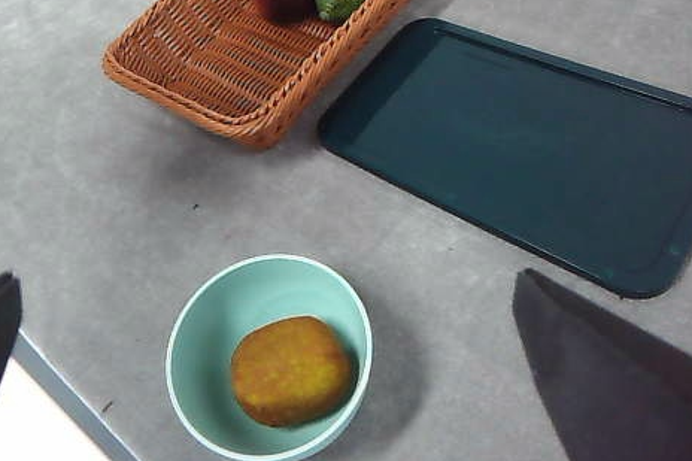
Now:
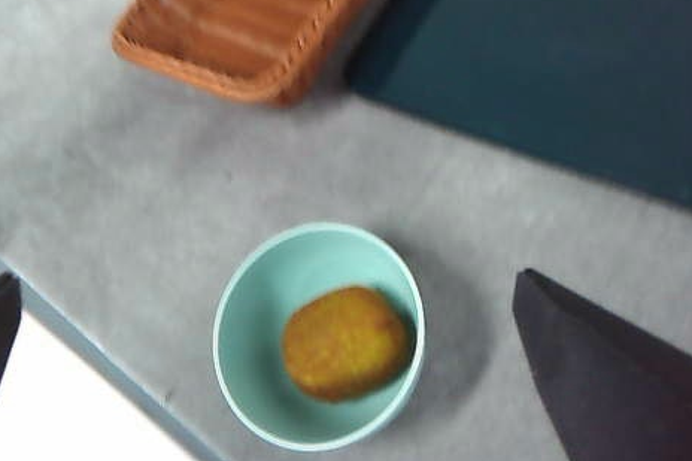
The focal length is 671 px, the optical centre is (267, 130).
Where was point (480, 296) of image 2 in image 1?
[421, 344]
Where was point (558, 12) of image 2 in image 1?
[516, 101]
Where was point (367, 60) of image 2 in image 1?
[340, 117]
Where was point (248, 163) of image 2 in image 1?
[215, 195]
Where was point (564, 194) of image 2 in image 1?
[505, 261]
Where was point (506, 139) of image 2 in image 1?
[459, 205]
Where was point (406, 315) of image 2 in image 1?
[351, 351]
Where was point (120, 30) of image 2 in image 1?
[111, 52]
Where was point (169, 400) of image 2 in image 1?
[105, 412]
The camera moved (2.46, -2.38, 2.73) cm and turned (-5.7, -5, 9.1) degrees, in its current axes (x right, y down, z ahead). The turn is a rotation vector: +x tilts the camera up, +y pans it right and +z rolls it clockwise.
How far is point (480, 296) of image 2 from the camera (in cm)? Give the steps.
Match in image 1: (421, 344)
Lens distortion: small
With the camera's turn undone = (421, 344) rotated by (5.7, 5, -9.1) degrees = (506, 246)
Parallax in y = 246 − 296 = -50 px
Pixels from centre = 246 − 130 = 116 px
Depth = (focal length × move down − pixels from centre × move ahead) ÷ parallax = (671 × (-2.38) − 116 × 2.73) ÷ (-50) = (-1596.98 − 316.68) ÷ (-50) = -1913.66 ÷ (-50) = 38.3 cm
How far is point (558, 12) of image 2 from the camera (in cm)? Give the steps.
Match in image 1: (516, 101)
Lens distortion: small
With the camera's turn undone = (516, 101) rotated by (5.7, 5, -9.1) degrees = (575, -14)
Parallax in y = -14 − 12 = -26 px
Pixels from centre = -14 − 130 = -144 px
Depth = (focal length × move down − pixels from centre × move ahead) ÷ parallax = (671 × (-2.38) − (-144) × 2.73) ÷ (-26) = (-1596.98 − (-393.12)) ÷ (-26) = -1203.86 ÷ (-26) = 46.3 cm
